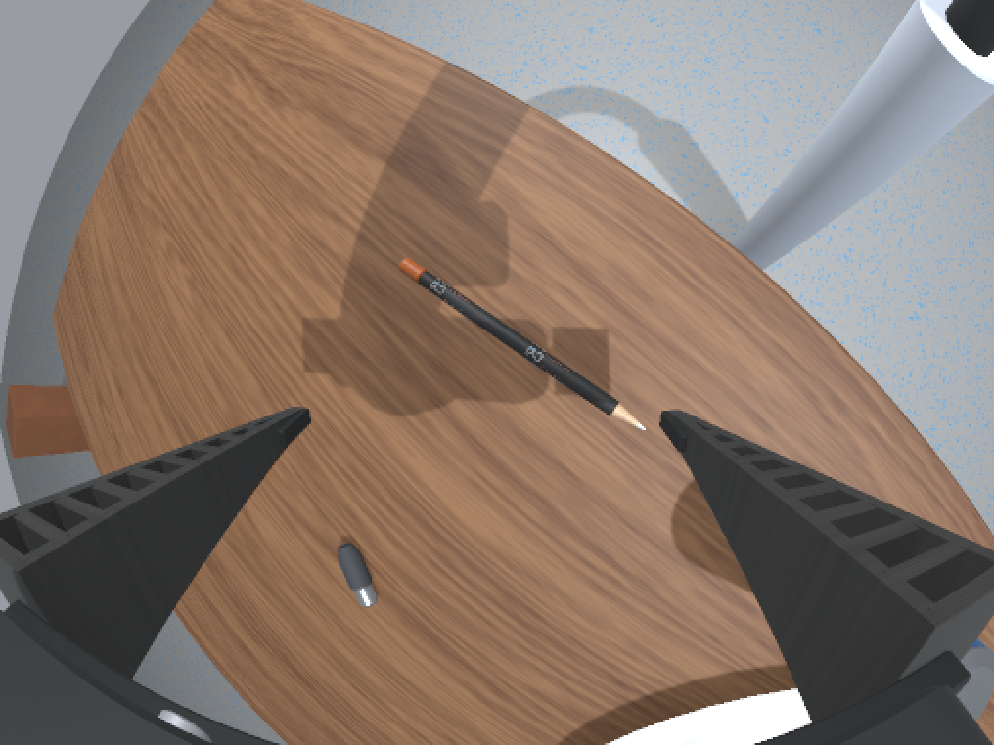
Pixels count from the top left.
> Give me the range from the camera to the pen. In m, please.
about 0.20 meters
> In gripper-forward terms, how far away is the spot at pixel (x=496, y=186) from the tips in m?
about 0.12 meters
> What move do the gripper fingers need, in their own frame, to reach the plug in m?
left 0.08 meters / down 0.13 meters / forward 0.07 meters
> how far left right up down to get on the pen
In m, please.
right 0.01 meters / up 0.00 meters
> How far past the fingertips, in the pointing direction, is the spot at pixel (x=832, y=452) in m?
about 0.05 meters
